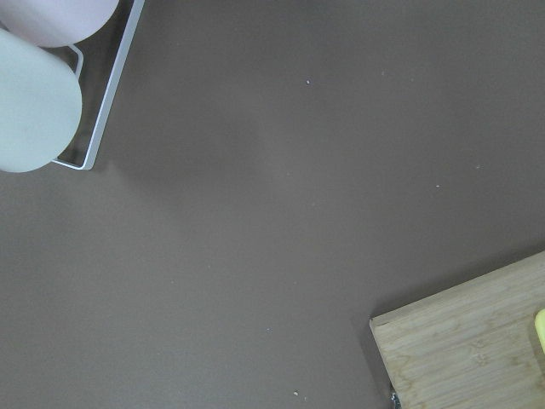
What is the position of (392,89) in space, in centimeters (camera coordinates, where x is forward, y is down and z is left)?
(31.8, -9.4, -9.6)

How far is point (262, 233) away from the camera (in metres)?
0.327

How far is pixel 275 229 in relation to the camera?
32.6cm

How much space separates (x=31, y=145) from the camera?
21.4 centimetres

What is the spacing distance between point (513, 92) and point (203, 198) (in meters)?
0.264

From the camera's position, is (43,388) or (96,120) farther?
(43,388)

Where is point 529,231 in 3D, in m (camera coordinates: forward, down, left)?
(0.326, 0.020, -0.212)

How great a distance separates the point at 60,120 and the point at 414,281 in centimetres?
28.2

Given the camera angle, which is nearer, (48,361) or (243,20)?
(243,20)

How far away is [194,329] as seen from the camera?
33.3 cm

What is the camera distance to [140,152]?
322 mm

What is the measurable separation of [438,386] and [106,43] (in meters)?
0.380

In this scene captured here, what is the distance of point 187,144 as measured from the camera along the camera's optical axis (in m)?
0.321

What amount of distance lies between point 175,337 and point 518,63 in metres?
0.359

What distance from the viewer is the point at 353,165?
323 mm

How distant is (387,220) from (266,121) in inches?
5.03

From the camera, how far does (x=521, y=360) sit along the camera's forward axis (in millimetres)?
317

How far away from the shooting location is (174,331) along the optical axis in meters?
0.333

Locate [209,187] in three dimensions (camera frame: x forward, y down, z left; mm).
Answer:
(324, -16, 52)

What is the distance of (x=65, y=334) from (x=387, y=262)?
0.907ft

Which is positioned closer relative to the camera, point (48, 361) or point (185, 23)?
point (185, 23)
